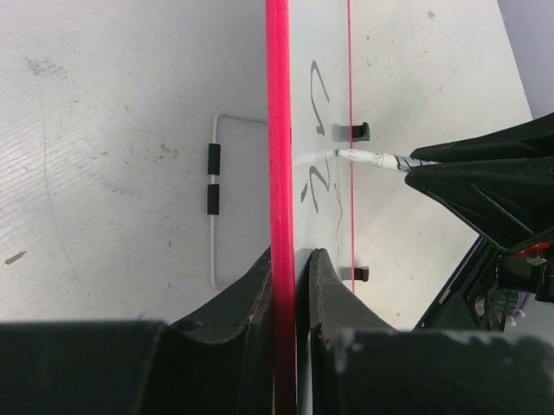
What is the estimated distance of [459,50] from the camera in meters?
0.518

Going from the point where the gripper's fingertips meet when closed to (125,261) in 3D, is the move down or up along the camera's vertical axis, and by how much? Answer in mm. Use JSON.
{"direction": "down", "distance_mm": 23}

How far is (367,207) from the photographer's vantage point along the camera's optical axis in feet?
1.400

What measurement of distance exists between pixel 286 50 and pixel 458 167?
0.493 feet

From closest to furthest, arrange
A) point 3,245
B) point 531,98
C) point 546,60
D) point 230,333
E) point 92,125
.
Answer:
1. point 230,333
2. point 3,245
3. point 92,125
4. point 546,60
5. point 531,98

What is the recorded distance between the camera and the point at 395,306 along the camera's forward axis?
453 millimetres

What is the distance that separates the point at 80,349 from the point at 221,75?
0.328 m

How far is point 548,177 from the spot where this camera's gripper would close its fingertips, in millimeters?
137

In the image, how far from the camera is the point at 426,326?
19.13 inches

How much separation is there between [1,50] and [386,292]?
0.417 metres

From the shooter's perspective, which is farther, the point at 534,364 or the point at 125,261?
the point at 125,261

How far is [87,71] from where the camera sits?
0.282m

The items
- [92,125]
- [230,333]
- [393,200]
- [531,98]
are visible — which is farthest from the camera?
[531,98]

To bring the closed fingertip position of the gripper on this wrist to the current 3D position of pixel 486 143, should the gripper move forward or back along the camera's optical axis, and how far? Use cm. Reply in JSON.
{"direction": "forward", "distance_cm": 5.8}

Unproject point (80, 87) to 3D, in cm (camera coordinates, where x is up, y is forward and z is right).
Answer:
(8.6, 28.0, -14.0)

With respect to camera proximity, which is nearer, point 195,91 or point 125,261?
point 125,261

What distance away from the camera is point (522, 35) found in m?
0.618

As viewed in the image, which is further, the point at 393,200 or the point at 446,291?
the point at 446,291

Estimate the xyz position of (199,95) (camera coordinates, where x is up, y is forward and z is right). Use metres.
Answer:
(0.095, 0.325, -0.065)

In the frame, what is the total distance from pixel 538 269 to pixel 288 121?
557mm

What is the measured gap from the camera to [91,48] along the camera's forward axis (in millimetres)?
283

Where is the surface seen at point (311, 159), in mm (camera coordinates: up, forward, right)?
(17, 133, 12)

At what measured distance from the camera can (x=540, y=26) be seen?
0.590m

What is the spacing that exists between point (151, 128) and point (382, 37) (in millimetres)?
294

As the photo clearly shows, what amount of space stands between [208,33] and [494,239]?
279mm

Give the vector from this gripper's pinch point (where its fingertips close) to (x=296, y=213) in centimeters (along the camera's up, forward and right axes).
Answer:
(1.7, -4.3, -0.2)

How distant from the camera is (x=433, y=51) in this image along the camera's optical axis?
0.487m
